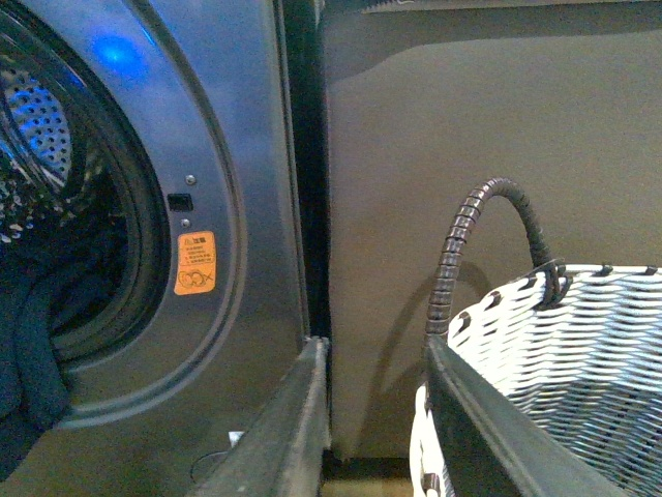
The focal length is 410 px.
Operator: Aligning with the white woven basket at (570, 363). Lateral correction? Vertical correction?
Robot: right by 19.7 centimetres, down by 18.9 centimetres
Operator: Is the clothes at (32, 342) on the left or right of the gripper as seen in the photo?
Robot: left
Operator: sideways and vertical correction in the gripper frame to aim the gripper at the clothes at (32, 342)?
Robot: left by 30.2 centimetres, down by 20.6 centimetres
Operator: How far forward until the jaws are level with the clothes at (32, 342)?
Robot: ~22.6 centimetres
